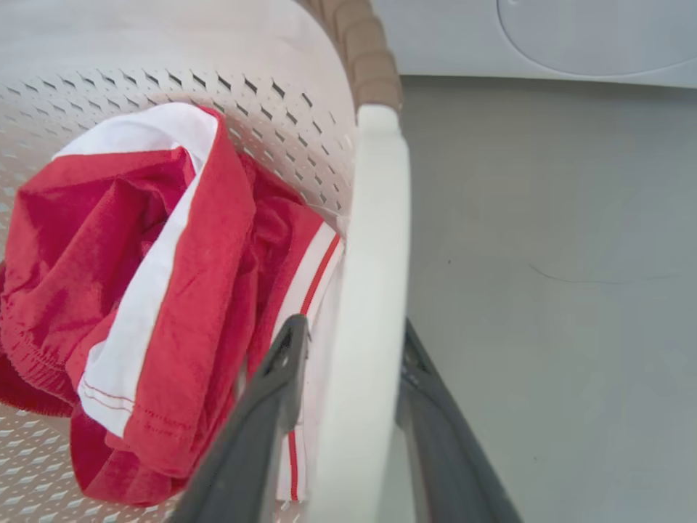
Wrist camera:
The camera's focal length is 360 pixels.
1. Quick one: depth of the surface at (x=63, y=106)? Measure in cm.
16.6 cm.
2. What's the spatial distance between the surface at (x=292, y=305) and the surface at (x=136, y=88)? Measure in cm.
12.1 cm.
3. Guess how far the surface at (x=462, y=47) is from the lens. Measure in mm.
185 mm.
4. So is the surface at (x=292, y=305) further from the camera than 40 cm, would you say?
Nope.
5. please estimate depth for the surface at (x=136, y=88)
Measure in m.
0.154 m.
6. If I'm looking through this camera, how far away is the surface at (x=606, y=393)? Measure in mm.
187 mm.
